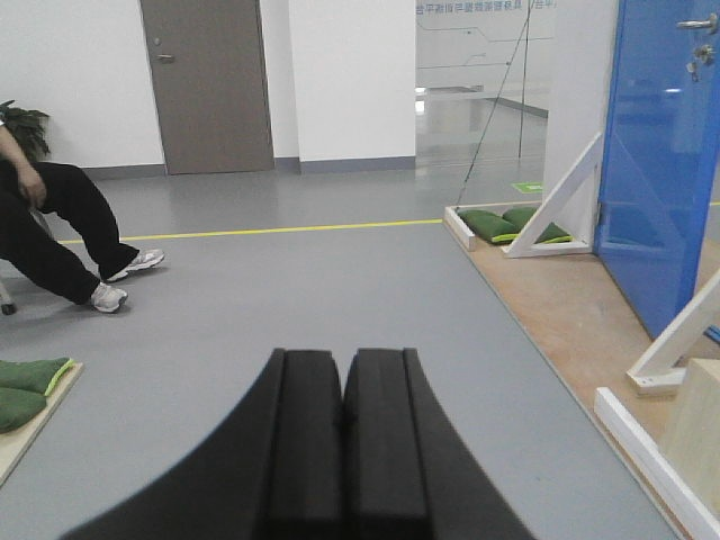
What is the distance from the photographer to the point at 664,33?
1803 millimetres

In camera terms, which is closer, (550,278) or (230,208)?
(550,278)

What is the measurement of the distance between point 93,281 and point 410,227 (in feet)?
5.484

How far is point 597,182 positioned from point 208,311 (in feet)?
5.925

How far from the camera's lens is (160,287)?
8.325ft

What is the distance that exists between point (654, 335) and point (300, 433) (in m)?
2.063

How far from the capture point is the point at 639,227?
2036mm

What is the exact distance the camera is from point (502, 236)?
2.784 metres

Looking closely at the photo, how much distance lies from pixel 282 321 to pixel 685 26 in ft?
5.333

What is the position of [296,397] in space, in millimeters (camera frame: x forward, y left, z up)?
(108, 10, -30)

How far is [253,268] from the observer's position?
106.87 inches

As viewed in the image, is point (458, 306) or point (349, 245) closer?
point (458, 306)

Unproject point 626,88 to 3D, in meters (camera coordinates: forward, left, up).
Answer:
(2.221, -1.105, 0.618)

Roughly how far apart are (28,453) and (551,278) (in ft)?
6.524

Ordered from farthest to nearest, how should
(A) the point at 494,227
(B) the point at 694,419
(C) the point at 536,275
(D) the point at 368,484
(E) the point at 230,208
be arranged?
(E) the point at 230,208, (A) the point at 494,227, (C) the point at 536,275, (B) the point at 694,419, (D) the point at 368,484

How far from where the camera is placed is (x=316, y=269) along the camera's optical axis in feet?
8.724

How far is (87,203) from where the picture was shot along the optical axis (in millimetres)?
2395

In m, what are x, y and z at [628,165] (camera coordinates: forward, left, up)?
(2.171, -1.090, 0.304)

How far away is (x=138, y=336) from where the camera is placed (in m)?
2.103

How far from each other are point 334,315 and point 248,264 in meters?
0.730

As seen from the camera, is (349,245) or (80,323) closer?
(80,323)

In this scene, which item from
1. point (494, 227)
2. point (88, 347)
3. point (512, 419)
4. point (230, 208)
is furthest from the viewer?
point (230, 208)

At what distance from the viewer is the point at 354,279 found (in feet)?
8.267
